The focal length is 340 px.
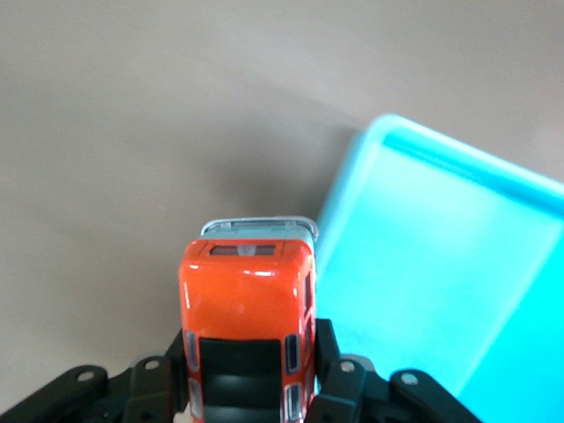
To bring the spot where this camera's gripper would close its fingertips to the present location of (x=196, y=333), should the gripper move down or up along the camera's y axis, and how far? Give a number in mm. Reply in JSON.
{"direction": "up", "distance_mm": 20}

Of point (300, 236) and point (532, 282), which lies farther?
point (532, 282)

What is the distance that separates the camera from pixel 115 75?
0.302 m

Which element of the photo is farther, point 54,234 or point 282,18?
point 54,234

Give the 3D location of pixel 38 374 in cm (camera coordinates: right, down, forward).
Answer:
(-28.2, 18.6, 38.8)

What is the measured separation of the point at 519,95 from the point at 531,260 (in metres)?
0.159

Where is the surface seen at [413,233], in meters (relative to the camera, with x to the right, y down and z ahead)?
(0.126, 0.020, 0.331)

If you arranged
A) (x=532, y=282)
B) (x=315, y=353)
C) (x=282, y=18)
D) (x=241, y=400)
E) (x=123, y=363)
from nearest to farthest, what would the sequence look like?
(x=241, y=400) → (x=315, y=353) → (x=282, y=18) → (x=532, y=282) → (x=123, y=363)

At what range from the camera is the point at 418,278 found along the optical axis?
34.3 centimetres

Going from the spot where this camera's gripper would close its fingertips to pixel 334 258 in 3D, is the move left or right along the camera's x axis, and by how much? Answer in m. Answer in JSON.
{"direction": "right", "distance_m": 0.061}

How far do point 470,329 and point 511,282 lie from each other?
2.51 inches

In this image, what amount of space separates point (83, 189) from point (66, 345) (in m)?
0.185

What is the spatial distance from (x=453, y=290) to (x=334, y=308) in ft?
0.401

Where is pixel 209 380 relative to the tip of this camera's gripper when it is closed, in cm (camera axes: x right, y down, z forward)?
(-1.4, -0.4, -5.1)

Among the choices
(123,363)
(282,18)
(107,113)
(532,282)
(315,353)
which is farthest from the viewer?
(123,363)

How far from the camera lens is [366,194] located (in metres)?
0.323

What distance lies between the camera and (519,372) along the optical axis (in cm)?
31.2

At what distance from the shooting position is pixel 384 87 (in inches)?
11.76

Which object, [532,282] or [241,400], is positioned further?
[532,282]

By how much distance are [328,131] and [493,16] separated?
0.165 metres

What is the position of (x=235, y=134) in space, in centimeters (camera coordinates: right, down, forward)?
(-4.4, -7.2, 31.3)

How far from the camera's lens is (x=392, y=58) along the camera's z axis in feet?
0.960

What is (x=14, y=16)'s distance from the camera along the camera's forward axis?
29.1 cm

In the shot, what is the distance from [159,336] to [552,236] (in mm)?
413

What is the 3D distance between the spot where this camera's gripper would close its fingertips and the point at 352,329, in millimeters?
221

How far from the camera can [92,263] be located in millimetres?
350

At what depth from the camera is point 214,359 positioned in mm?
111
